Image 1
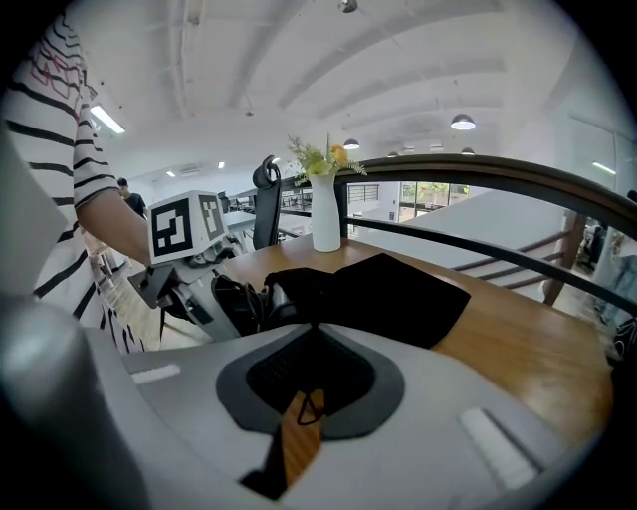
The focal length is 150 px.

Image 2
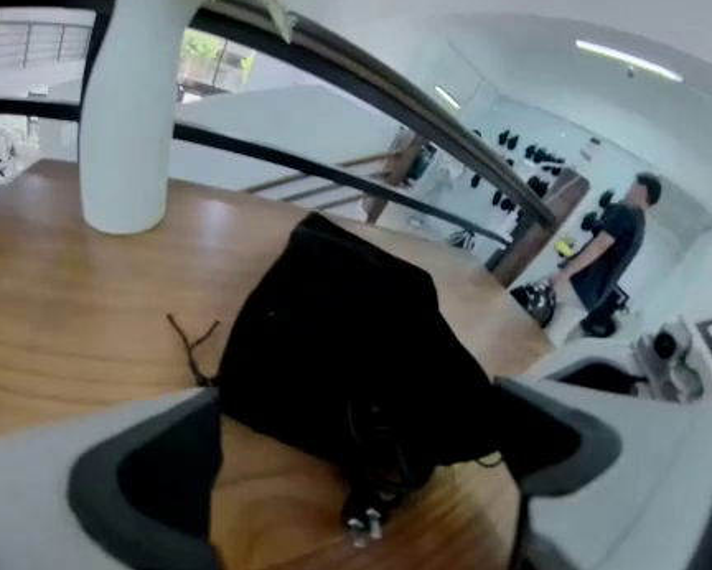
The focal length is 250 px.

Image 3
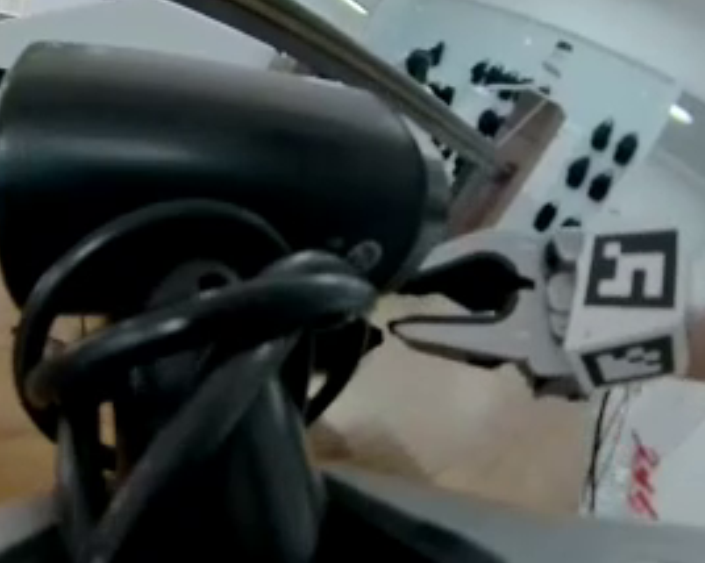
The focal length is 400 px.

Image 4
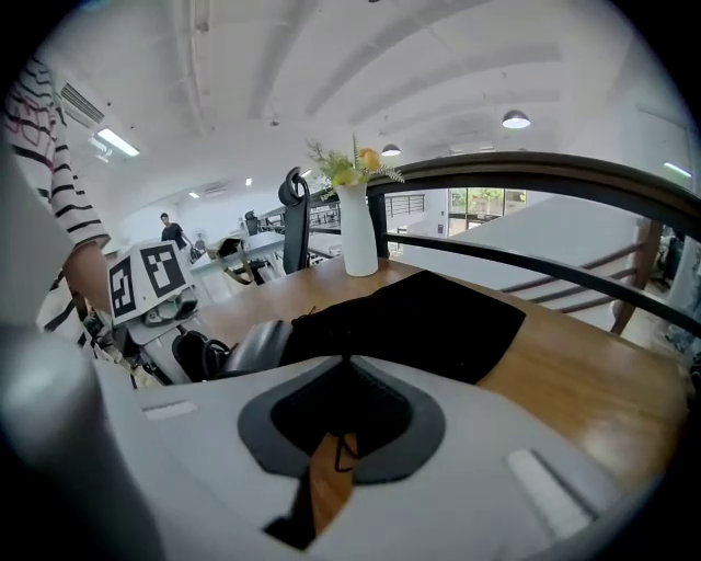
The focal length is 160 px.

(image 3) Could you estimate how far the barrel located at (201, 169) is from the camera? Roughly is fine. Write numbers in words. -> Nine centimetres.
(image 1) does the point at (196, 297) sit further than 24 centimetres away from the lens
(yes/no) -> No.
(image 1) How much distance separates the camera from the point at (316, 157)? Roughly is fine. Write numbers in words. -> Thirty-nine centimetres.
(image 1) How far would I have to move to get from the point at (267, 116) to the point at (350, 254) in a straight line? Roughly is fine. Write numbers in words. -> Four hundred forty-nine centimetres.
